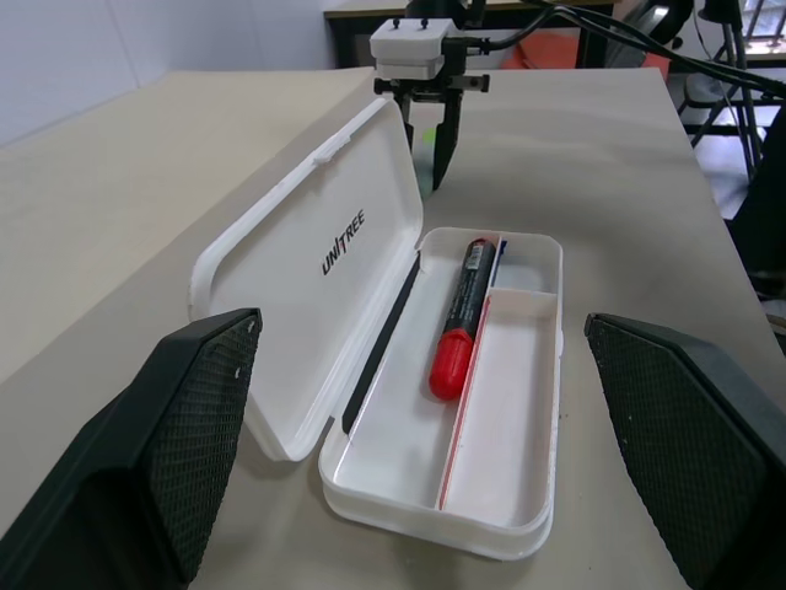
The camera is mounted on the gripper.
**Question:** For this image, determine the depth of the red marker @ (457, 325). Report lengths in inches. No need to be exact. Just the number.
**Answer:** 9

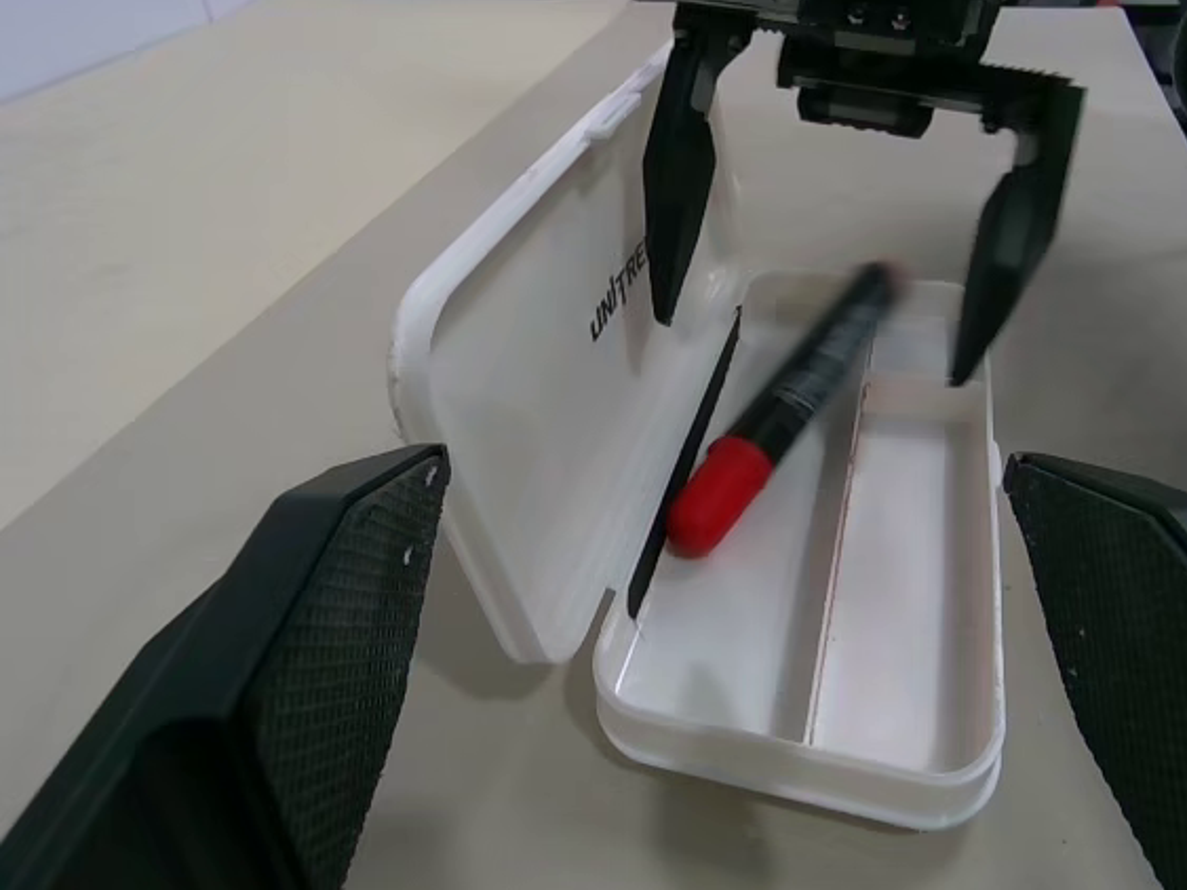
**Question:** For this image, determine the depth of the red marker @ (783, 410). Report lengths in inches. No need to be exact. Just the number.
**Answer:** 9

